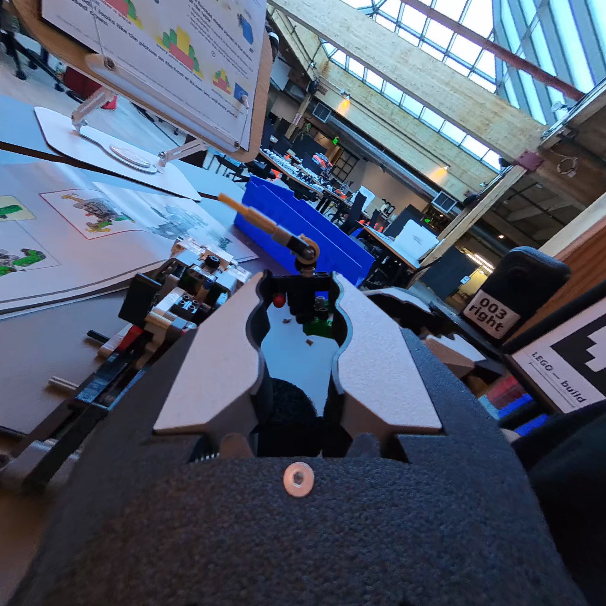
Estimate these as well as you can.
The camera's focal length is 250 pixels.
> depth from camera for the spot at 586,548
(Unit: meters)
0.191 m.
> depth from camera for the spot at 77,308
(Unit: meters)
0.197 m.
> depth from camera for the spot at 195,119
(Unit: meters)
0.378 m.
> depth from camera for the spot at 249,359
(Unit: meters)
0.081 m.
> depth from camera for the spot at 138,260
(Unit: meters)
0.251 m.
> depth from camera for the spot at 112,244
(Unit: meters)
0.249 m.
